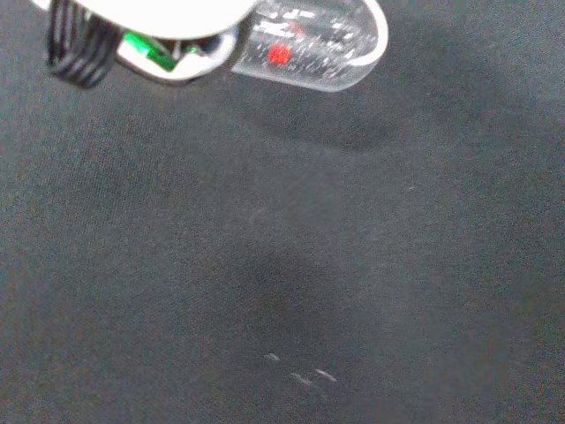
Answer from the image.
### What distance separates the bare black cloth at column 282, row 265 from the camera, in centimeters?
16.0 cm.

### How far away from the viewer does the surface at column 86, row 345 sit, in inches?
5.7 in.

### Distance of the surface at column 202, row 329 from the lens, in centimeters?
15.0 cm.

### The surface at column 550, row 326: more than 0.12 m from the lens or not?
Yep.

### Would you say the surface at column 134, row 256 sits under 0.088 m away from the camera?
Nope.

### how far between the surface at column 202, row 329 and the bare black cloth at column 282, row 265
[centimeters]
2.9 cm.

